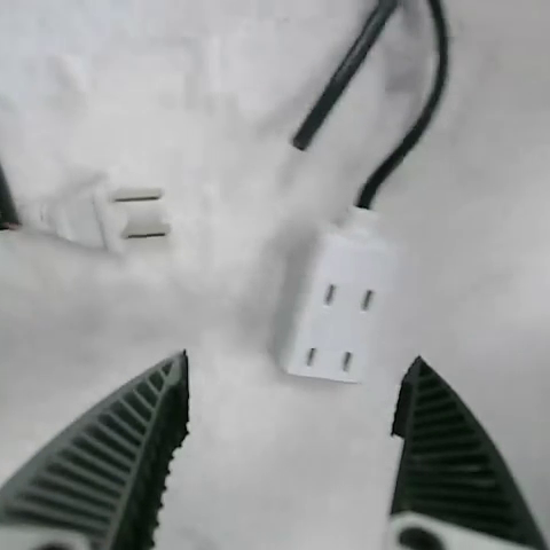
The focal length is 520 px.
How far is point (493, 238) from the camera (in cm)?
16.1
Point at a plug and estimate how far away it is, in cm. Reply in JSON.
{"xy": [338, 285], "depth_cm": 16.7}
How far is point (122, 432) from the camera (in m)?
0.099
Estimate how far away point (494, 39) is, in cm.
13.6
